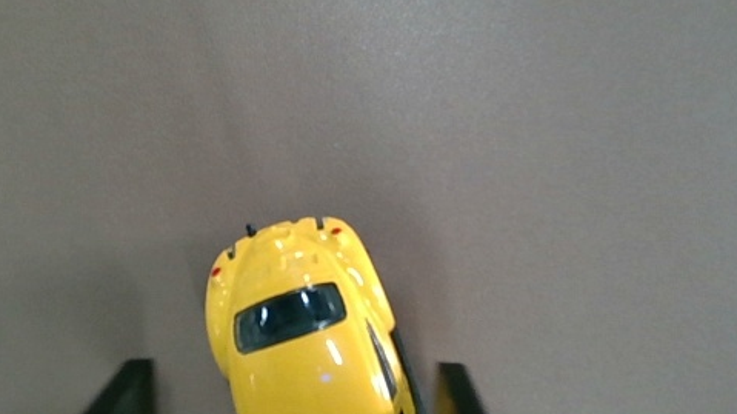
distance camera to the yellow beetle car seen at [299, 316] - 13.4cm
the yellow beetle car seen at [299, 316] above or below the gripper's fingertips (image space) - above
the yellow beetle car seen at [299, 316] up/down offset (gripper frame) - up 3.0cm
